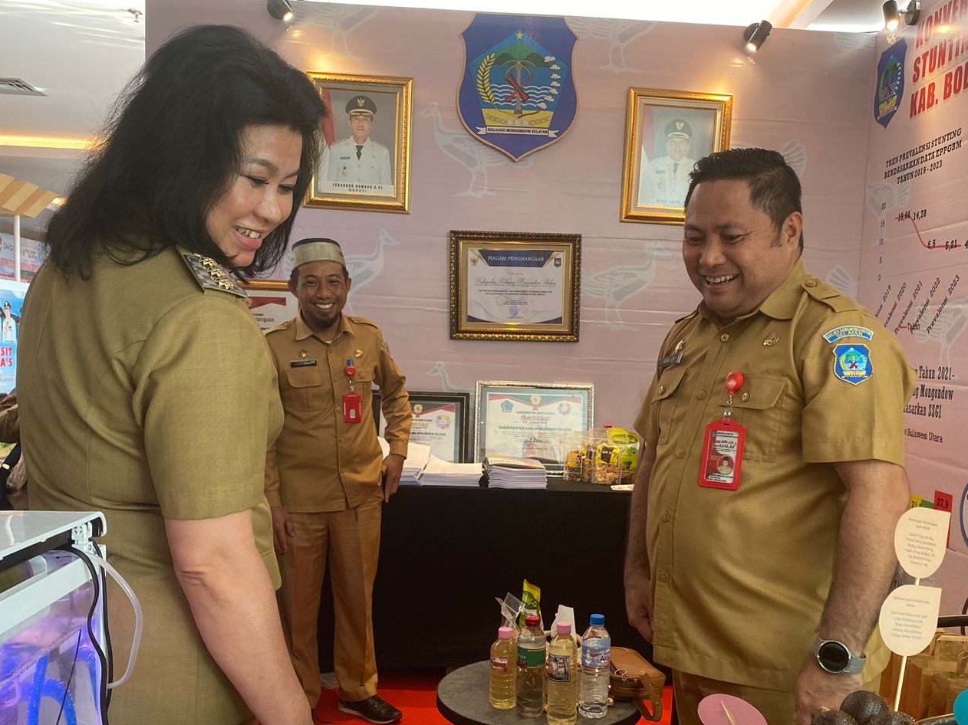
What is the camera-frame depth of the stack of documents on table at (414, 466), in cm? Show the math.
Edges: (420, 444), (411, 484)
Real size parallel to the image plane ≈ 18.6 cm
Size in pixels = √((420 − 411)² + (484 − 444)²) = 41 px
Focal length ≈ 840 px
Depth = focal length × real size ÷ size in pixels = 840 × 18.6 ÷ 41 = 381.1 cm
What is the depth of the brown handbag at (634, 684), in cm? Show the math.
Edges: (611, 647), (658, 722)
Real size parallel to the image plane ≈ 22.8 cm
Size in pixels = √((658 − 611)² + (722 − 647)²) = 89 px
Depth = focal length × real size ÷ size in pixels = 840 × 22.8 ÷ 89 = 215.2 cm
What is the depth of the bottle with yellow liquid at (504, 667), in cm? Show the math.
Edges: (504, 625), (502, 710)
Real size parallel to the image plane ≈ 21.1 cm
Size in pixels = √((504 − 502)² + (710 − 625)²) = 85 px
Depth = focal length × real size ÷ size in pixels = 840 × 21.1 ÷ 85 = 208.5 cm
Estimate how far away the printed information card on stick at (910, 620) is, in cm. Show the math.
Edges: (909, 584), (909, 657)
Real size parallel to the image plane ≈ 8.0 cm
Size in pixels = 657 − 584 = 73 px
Depth = focal length × real size ÷ size in pixels = 840 × 8.0 ÷ 73 = 92.1 cm
